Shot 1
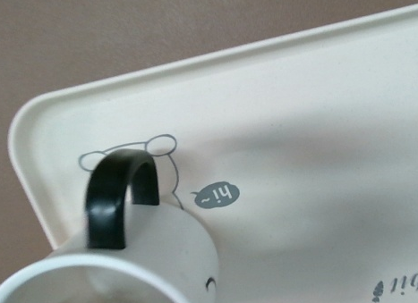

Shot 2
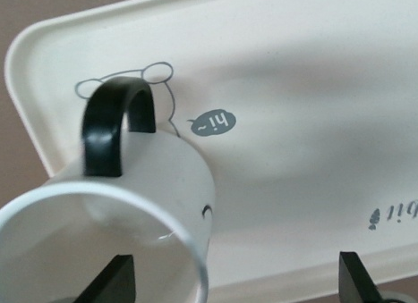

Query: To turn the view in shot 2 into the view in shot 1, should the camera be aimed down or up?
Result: Up
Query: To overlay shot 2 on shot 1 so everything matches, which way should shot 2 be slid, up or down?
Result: Down
